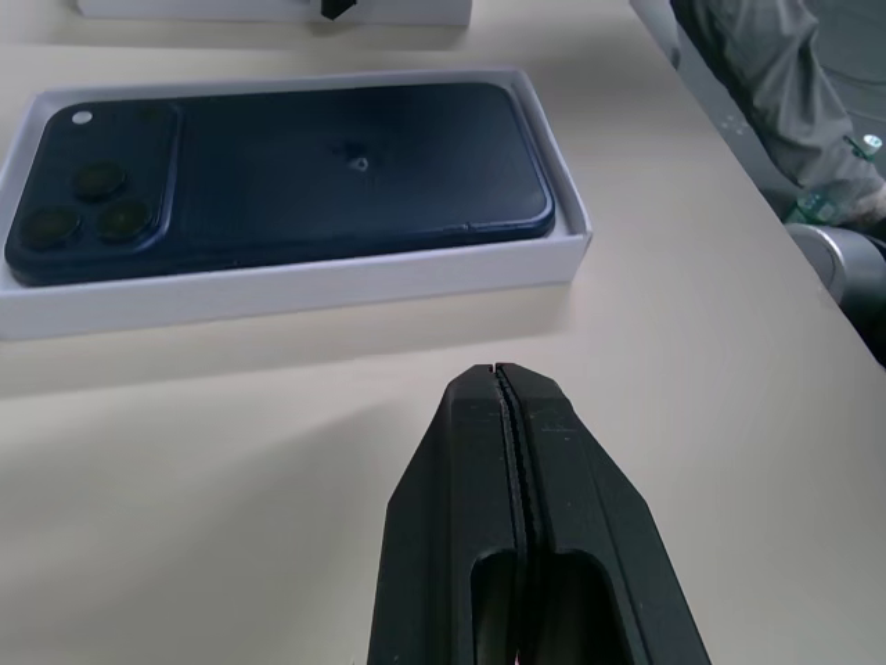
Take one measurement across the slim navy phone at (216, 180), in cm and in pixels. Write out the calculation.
True size ≈ 14.6 cm
Opposite edges: (22, 199), (534, 151)
Size in pixels = √((534 - 22)² + (199 - 151)²) = 514 px
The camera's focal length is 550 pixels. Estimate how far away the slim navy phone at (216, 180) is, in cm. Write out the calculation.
Depth = focal length · true size / size in pixels = 550 · 14.6 / 514 = 15.6 cm
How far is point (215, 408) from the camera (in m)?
0.133
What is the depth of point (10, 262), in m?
0.137
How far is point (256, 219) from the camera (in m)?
0.149
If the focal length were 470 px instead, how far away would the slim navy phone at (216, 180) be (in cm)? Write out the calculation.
Depth = focal length · true size / size in pixels = 470 · 14.6 / 514 = 13.4 cm
